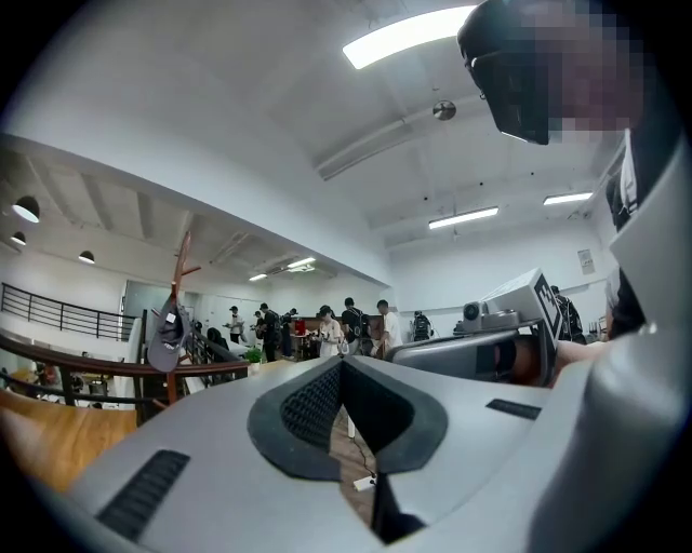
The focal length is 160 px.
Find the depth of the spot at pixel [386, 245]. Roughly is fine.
3.9 meters
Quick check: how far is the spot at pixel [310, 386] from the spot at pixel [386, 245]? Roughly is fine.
4.1 meters
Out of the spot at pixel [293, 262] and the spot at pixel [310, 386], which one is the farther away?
the spot at pixel [293, 262]
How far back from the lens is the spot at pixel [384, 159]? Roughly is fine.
2.0 meters
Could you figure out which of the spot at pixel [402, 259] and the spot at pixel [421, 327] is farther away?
the spot at pixel [402, 259]
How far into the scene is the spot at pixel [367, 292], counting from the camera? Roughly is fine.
4.4 meters
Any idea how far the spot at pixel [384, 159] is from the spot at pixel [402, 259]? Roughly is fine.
2.5 meters
